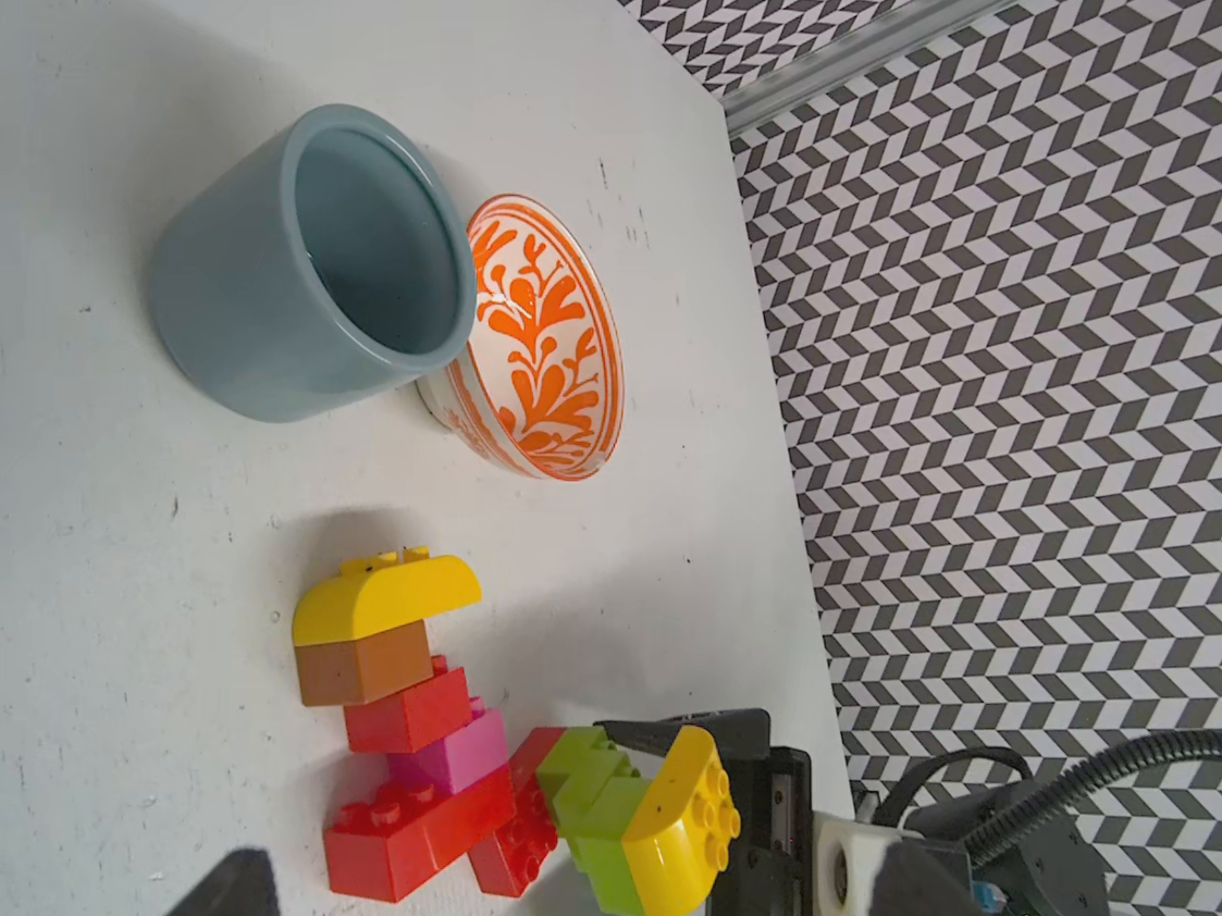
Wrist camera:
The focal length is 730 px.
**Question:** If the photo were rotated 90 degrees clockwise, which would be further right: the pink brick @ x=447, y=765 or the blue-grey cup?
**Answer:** The blue-grey cup.

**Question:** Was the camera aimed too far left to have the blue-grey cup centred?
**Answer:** No.

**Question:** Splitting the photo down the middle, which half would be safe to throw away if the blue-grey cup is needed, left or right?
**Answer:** Right.

